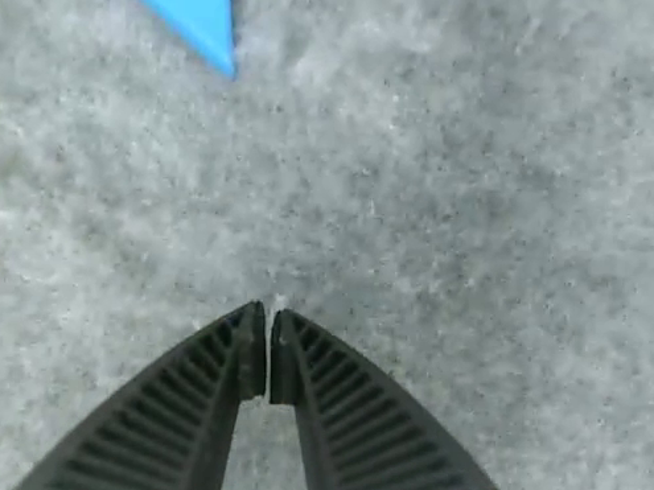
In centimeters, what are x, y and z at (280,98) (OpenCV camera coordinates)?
(-1.1, -3.6, 14.4)

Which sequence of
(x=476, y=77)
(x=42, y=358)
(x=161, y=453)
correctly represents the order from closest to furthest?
(x=161, y=453), (x=42, y=358), (x=476, y=77)

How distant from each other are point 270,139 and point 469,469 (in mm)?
88

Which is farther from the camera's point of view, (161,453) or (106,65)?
(106,65)

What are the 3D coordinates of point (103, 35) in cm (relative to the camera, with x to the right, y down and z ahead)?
(-5.2, -4.9, 13.7)

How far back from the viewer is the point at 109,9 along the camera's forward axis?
0.138 metres

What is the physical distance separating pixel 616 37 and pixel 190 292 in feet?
0.430

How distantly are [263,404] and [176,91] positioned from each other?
0.077 m

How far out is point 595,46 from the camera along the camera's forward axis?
161 millimetres

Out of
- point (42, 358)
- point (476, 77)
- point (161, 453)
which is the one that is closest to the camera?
point (161, 453)

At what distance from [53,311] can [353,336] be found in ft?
0.227

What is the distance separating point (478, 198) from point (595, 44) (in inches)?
2.12

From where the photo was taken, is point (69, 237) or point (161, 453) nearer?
point (161, 453)

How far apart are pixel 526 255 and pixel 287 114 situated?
0.071 meters

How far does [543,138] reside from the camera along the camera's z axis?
0.157 m

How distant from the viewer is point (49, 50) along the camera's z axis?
0.442ft

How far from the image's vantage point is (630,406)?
0.160m

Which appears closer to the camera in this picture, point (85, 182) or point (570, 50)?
point (85, 182)

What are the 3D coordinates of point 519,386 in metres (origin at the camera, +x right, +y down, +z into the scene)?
(0.049, 0.036, 0.154)

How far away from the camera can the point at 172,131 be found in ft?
0.458

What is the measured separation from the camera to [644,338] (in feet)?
0.528

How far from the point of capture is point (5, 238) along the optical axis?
0.131 metres

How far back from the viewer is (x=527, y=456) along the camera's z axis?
0.505 ft
